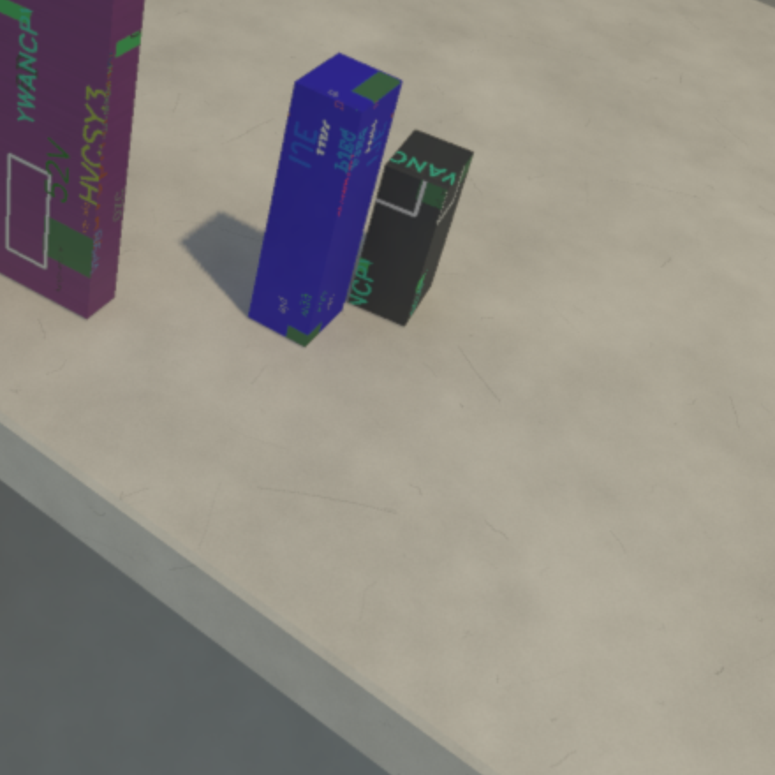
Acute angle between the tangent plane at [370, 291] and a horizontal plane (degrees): 90°
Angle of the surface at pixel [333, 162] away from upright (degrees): 0°
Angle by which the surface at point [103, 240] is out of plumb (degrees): 0°
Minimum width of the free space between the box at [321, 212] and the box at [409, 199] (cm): 0.5 centimetres
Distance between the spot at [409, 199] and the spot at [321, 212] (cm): 3.9 centimetres
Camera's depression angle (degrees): 41°
